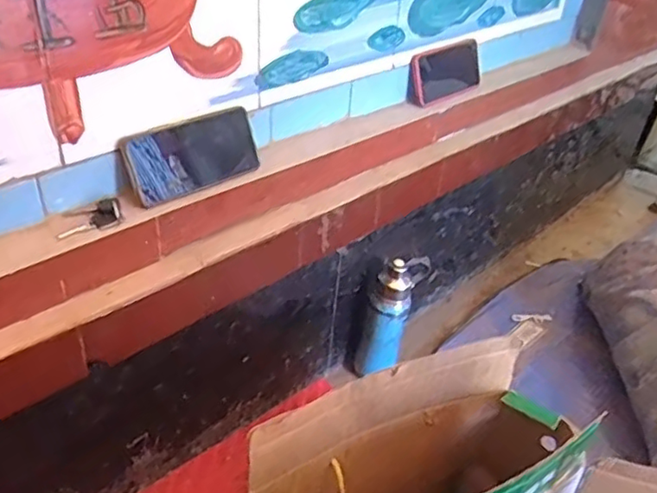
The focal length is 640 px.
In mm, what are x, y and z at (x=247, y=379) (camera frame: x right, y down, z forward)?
(-120, 197, 947)

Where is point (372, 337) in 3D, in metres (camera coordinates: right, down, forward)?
(0.073, 0.152, 1.059)

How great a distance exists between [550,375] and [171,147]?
31.52 inches

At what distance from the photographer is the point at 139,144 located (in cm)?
65.6

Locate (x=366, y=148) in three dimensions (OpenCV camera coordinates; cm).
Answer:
(5.4, -13.9, 90.2)

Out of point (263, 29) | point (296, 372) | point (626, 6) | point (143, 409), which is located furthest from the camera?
point (626, 6)

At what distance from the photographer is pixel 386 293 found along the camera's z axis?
1.006 m

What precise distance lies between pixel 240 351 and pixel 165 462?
0.183 metres

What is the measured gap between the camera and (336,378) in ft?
3.648

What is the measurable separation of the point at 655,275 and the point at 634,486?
589mm

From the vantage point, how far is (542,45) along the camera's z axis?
1.065 meters

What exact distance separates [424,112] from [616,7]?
29.49 inches

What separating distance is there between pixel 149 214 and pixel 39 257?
117 mm

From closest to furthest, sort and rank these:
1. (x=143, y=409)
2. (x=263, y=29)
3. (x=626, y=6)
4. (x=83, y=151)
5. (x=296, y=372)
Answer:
(x=83, y=151) → (x=263, y=29) → (x=143, y=409) → (x=296, y=372) → (x=626, y=6)

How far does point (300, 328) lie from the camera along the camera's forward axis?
3.218 ft

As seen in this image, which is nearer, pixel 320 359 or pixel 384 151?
pixel 384 151

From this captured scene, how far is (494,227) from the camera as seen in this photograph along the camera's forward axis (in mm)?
1286

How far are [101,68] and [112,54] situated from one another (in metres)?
0.018

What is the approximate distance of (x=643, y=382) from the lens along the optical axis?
3.243 feet

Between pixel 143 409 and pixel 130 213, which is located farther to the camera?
pixel 143 409

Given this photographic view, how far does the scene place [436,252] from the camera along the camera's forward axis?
1.184 metres

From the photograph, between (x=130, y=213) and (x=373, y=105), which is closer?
(x=130, y=213)

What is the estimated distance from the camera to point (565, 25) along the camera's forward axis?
1.081 metres
